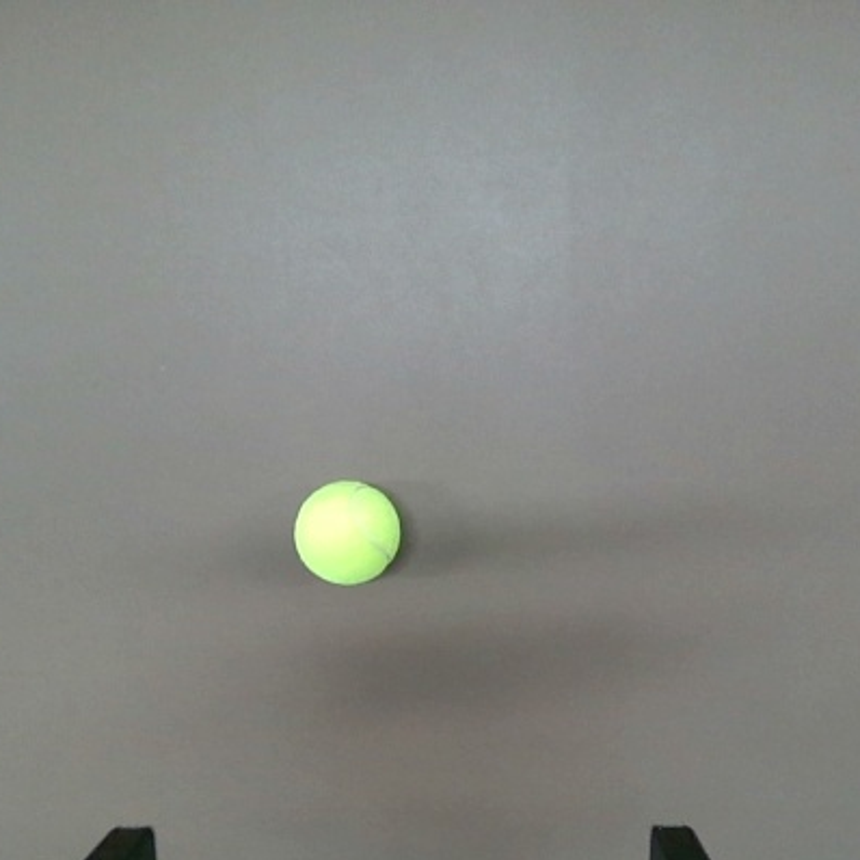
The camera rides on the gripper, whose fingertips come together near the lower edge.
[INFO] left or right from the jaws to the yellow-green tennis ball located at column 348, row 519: left
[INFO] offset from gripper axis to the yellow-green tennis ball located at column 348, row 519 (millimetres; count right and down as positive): -56, -37
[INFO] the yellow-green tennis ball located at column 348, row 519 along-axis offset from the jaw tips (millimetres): 346
